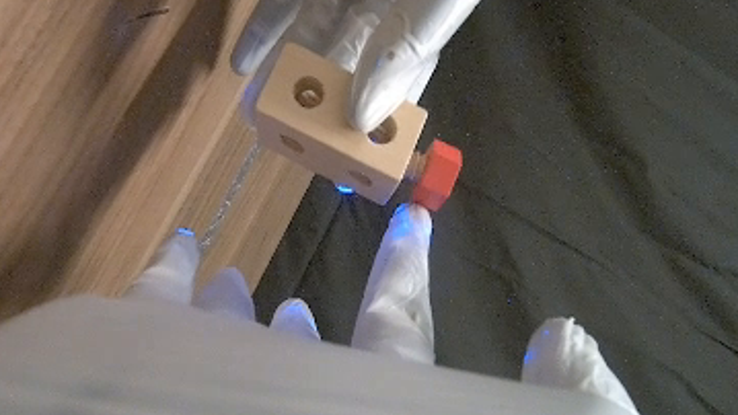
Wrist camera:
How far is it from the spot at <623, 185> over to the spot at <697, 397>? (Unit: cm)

30.2 centimeters

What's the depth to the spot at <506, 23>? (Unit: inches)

31.1 inches

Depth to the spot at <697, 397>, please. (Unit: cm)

66.1 centimeters

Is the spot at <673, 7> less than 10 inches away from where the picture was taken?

no

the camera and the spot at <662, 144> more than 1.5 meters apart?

no

